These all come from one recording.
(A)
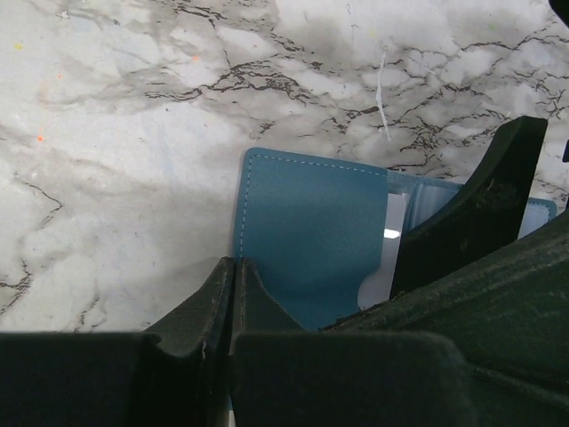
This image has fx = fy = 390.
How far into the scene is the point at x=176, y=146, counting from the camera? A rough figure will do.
15 centimeters.
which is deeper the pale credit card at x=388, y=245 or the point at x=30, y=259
The pale credit card at x=388, y=245.
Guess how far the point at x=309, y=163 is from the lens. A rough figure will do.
16 centimeters.
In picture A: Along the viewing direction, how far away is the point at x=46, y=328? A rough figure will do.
13 centimeters.
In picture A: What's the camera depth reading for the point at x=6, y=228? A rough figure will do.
12 centimeters.
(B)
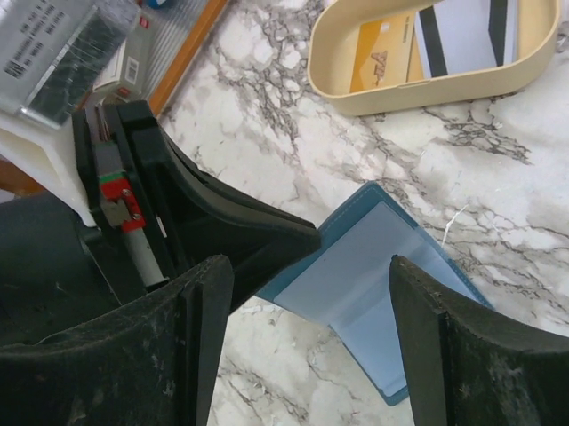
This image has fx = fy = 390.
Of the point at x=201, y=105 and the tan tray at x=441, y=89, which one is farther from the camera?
The point at x=201, y=105.
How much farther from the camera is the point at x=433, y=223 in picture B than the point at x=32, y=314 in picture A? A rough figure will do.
16 centimeters.
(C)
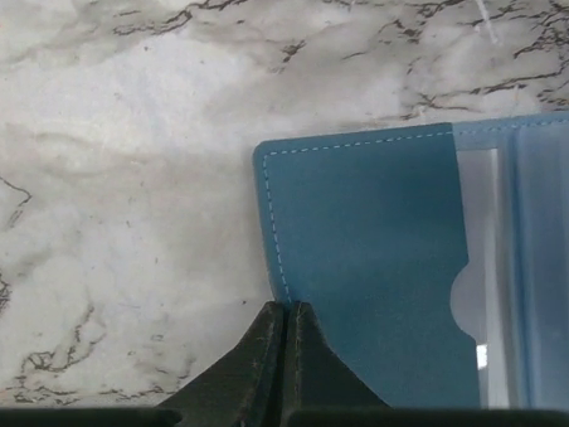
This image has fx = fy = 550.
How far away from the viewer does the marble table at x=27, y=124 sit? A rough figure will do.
15 centimeters.
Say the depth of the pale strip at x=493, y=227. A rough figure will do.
16 centimeters.
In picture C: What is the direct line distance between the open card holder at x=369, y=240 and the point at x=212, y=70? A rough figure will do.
7 centimeters.
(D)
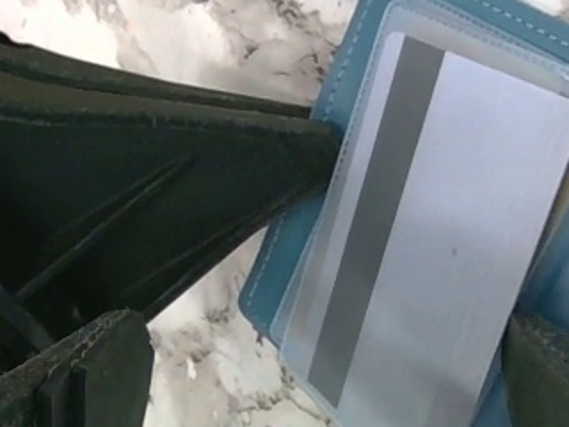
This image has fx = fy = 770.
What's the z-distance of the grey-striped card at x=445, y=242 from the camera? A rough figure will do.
15 centimeters.
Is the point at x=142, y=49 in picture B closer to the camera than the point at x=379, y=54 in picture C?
Nope.
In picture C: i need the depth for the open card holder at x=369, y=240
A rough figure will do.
16 centimeters.
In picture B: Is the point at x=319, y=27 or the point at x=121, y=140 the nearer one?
The point at x=121, y=140.
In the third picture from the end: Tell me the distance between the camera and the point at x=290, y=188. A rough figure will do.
37 centimeters.
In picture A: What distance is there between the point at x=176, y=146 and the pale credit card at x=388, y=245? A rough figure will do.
10 centimeters.
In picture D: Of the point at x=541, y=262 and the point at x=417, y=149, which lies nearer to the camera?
The point at x=541, y=262.
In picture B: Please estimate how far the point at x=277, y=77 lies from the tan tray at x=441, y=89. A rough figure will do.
19 centimeters.
